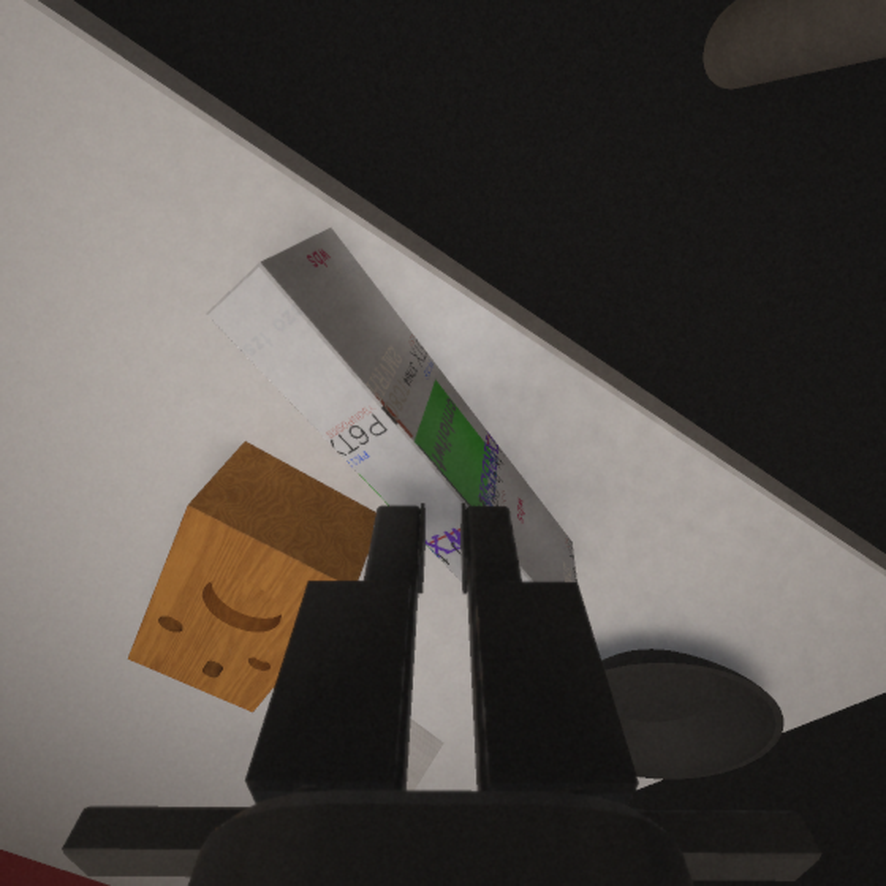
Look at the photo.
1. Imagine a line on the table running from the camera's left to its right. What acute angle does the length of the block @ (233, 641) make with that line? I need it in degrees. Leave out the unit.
58
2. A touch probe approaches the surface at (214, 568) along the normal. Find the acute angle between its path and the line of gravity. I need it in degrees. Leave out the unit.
0
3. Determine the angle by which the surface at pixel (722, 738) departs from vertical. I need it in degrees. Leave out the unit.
46
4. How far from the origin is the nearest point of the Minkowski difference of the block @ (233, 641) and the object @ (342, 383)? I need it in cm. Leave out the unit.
5.2
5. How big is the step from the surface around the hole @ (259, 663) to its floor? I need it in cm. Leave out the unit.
0.5
